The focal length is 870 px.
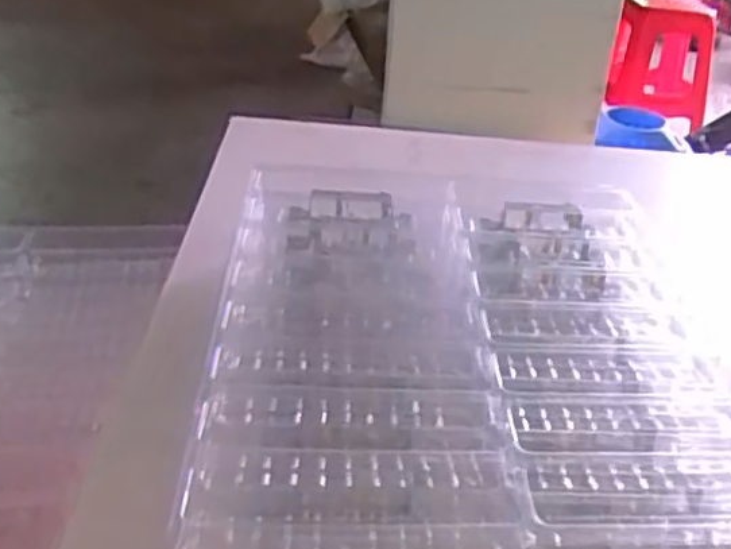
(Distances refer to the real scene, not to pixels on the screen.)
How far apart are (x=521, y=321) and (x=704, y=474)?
0.175 m

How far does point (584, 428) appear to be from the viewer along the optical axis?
1.753 feet

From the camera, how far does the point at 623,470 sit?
496 mm

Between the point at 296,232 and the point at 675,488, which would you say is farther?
the point at 296,232

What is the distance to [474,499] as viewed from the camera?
480 mm

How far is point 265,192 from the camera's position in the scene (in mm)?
765

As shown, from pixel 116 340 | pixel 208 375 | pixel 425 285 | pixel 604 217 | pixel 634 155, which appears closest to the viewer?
pixel 208 375

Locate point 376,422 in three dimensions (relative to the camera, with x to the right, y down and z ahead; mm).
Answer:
(8, 89, 531)

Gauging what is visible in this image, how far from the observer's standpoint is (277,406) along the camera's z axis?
540mm

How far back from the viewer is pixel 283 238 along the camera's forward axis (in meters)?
0.721

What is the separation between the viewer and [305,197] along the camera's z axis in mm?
765

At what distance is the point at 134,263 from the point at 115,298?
2.20 inches

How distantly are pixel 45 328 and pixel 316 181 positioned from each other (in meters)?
0.298

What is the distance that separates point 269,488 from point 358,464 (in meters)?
0.049

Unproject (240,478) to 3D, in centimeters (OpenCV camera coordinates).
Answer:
(-6.6, 10.9, 48.3)

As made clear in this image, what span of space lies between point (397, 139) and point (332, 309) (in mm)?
495

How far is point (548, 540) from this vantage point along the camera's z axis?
45.1 centimetres

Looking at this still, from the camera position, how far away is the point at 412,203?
761 millimetres

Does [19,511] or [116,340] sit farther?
[116,340]

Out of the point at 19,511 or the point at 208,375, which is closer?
the point at 208,375

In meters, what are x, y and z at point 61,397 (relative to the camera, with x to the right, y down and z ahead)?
(-0.257, 0.104, 0.778)

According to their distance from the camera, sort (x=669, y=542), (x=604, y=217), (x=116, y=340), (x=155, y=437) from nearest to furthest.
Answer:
(x=669, y=542), (x=155, y=437), (x=604, y=217), (x=116, y=340)

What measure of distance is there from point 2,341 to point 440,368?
45.5 cm
